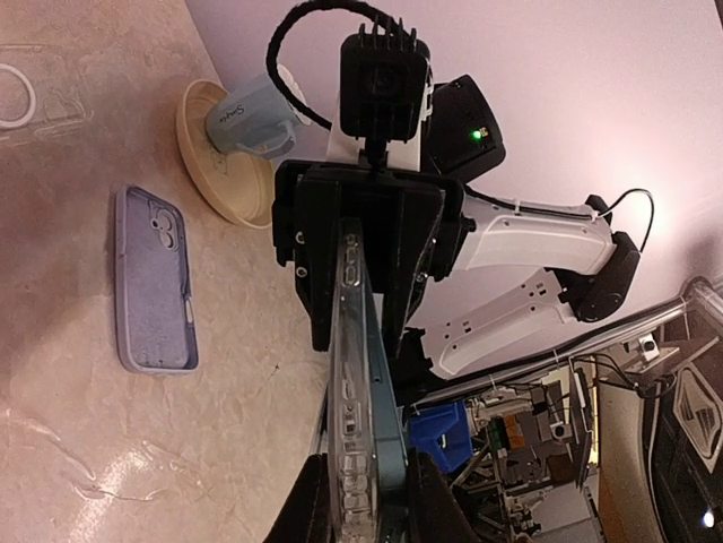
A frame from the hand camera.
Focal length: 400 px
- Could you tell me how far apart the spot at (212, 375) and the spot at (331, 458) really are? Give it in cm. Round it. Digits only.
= 27
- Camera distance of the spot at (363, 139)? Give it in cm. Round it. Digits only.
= 20
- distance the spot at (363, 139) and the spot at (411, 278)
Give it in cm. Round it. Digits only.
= 8
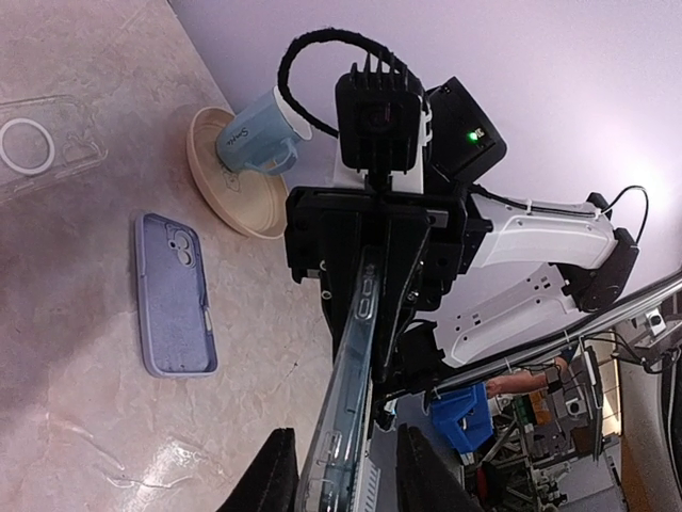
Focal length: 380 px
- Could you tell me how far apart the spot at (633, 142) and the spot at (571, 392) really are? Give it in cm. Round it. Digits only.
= 58
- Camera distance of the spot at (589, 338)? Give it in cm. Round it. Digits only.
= 69
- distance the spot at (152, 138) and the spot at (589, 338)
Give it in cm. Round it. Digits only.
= 88
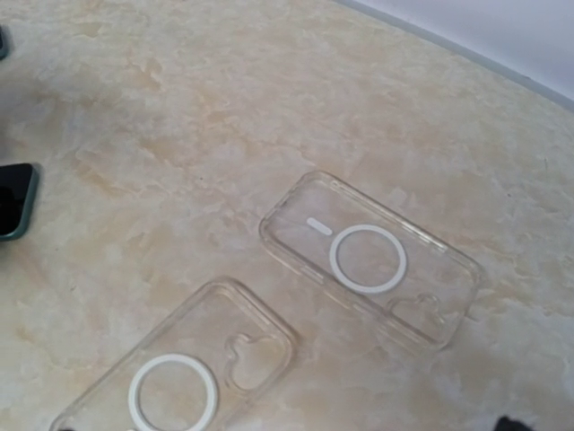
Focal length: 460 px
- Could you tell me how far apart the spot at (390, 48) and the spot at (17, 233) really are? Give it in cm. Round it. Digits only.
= 38
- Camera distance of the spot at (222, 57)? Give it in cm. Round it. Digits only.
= 43
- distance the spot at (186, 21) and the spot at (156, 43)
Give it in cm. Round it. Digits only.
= 5
